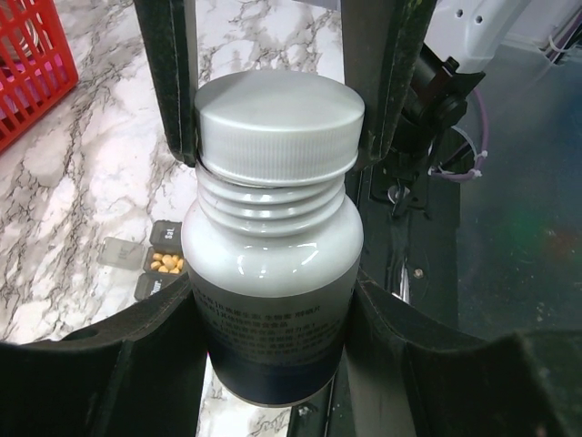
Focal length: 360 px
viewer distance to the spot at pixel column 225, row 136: 6.8 centimetres.
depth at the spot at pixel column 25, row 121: 40.4 centimetres.
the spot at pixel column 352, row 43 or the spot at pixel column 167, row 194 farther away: The spot at pixel column 167, row 194.
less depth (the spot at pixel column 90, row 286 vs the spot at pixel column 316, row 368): The spot at pixel column 316, row 368.
